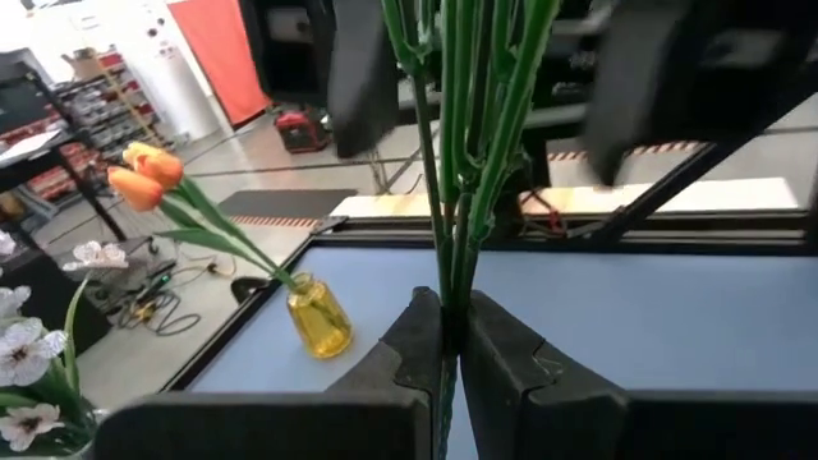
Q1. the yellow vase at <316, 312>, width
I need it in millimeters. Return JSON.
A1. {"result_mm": 58}

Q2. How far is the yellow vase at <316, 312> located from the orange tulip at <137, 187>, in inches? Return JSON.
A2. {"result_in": 9.4}

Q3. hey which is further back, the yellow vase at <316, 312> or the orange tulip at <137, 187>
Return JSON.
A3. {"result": "yellow vase"}

